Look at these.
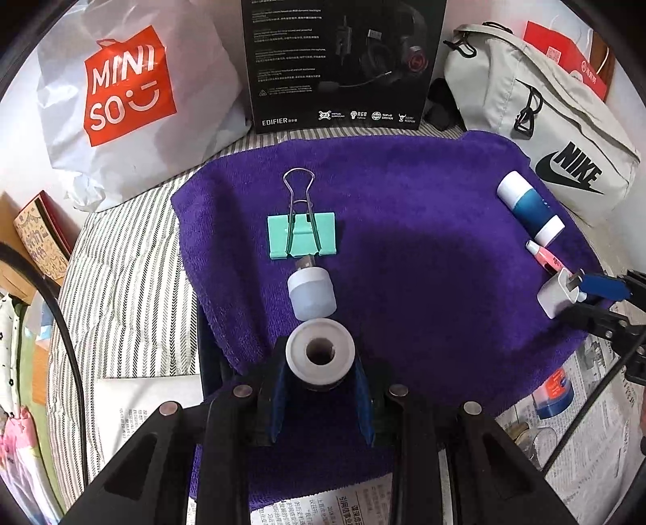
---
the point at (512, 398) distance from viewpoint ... 10.7 centimeters
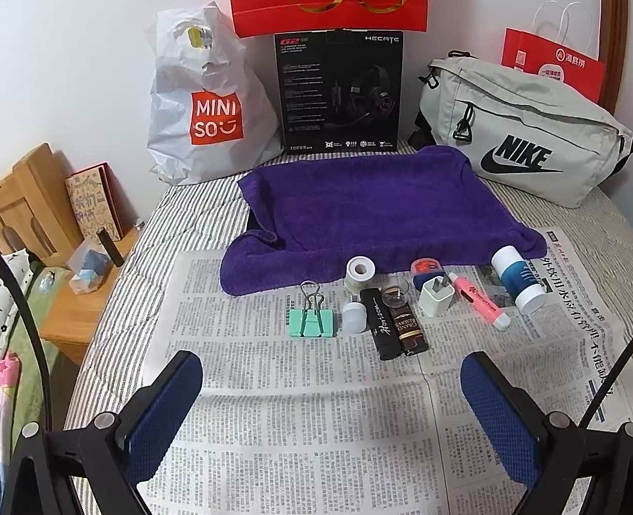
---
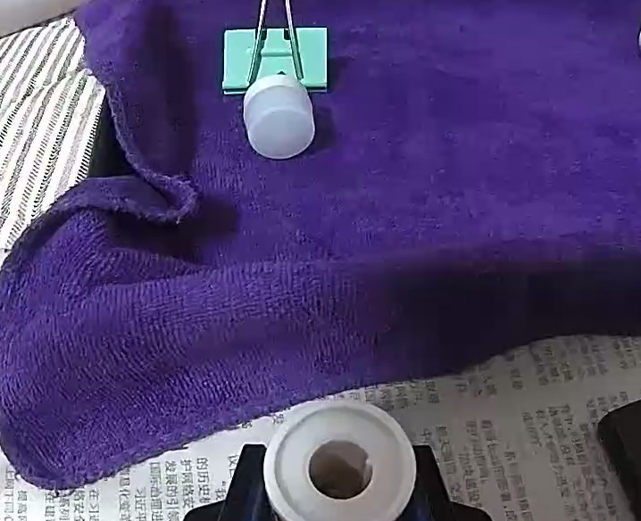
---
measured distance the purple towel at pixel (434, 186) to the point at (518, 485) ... 9.9 centimeters
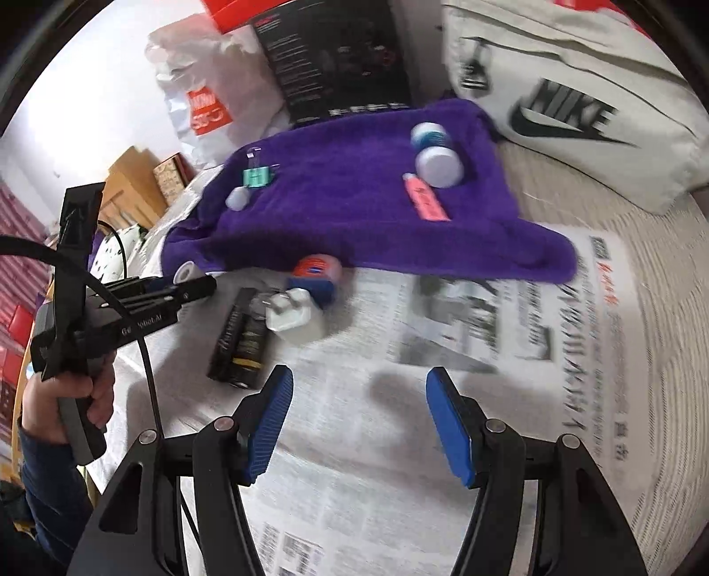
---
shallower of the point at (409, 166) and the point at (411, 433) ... the point at (411, 433)
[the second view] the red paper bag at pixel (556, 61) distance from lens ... 36.7 centimeters
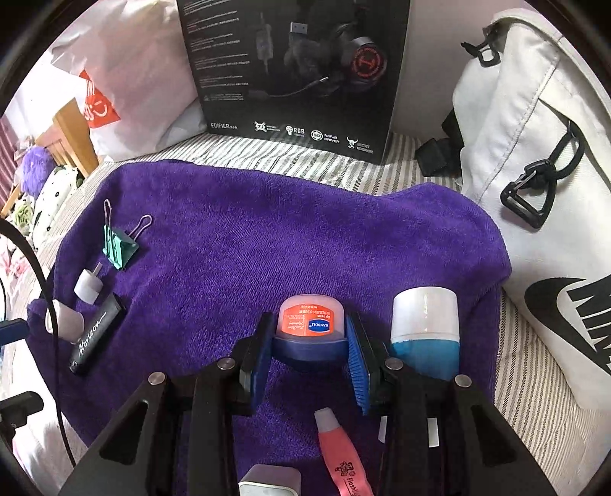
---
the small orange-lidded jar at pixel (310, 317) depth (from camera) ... 10.9 centimeters
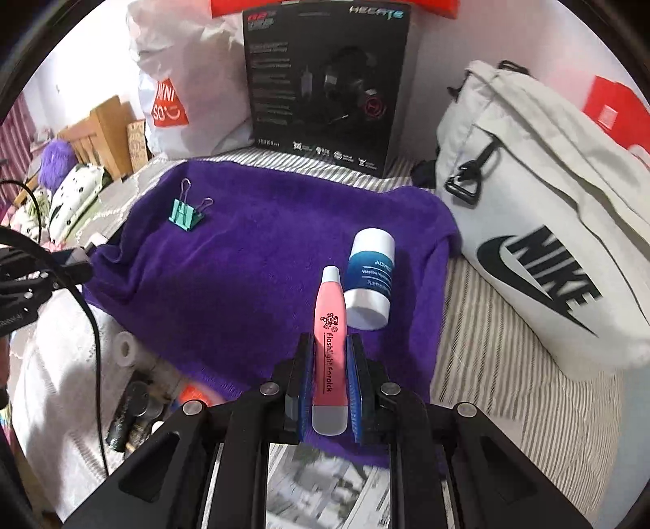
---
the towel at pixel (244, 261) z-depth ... 22.0 centimeters
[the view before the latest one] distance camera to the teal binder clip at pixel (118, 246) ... 13.7 centimeters
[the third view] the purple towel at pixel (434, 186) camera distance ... 17.7 centimeters
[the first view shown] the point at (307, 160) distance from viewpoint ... 17.2 centimeters
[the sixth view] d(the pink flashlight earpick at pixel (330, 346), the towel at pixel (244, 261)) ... 13.9 centimeters
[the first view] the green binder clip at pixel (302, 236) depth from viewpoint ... 14.9 centimeters
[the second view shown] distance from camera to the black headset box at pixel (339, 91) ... 47.1 centimeters
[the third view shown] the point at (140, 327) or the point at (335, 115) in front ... the point at (140, 327)
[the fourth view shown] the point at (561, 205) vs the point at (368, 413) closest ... the point at (368, 413)
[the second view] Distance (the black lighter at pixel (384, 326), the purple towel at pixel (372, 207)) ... 19.5 centimeters
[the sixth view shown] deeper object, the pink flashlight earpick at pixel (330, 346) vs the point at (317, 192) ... the point at (317, 192)
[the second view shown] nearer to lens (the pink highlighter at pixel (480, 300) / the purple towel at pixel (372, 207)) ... the pink highlighter
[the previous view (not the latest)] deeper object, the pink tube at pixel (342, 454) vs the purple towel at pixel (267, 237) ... the purple towel
